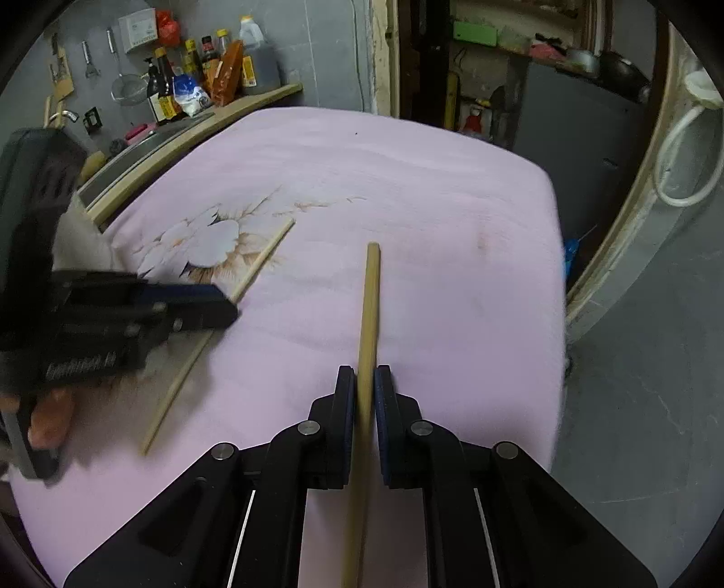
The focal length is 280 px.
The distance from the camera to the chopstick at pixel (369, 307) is 5.7in.
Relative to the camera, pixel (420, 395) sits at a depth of 4.6in.
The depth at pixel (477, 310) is 5.5in.
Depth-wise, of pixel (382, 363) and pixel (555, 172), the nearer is pixel (382, 363).
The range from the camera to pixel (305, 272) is 6.6in.
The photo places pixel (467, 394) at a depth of 4.5in.
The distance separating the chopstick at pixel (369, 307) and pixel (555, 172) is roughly 41.5in.
